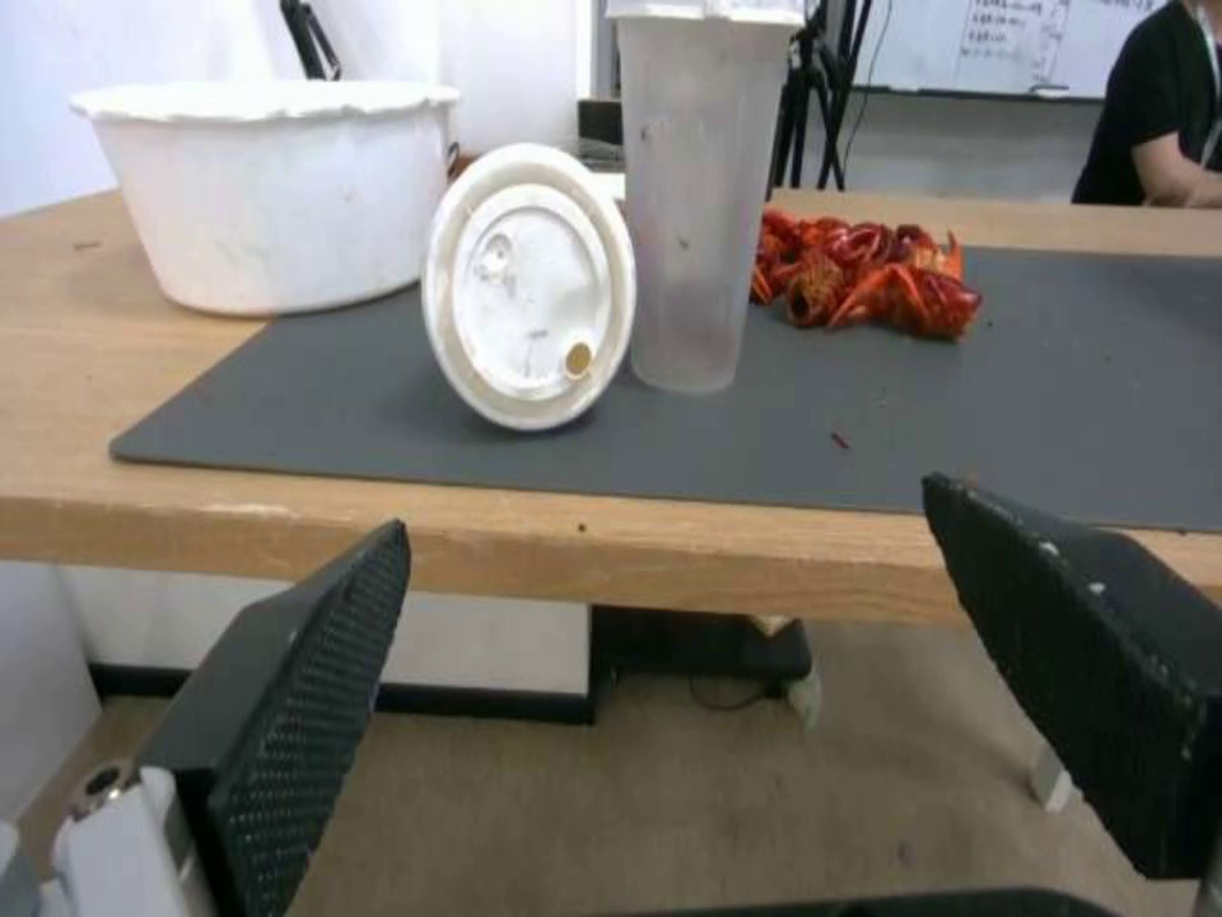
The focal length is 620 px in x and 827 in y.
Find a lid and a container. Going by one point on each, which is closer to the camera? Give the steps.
Lid: pixel (528, 288), depth ≈ 24.9 cm
Container: pixel (287, 195), depth ≈ 34.4 cm
Depths: 24.9 < 34.4
Closer to the camera: lid
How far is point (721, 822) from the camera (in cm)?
102.3
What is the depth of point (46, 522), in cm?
23.5
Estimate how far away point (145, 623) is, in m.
1.129
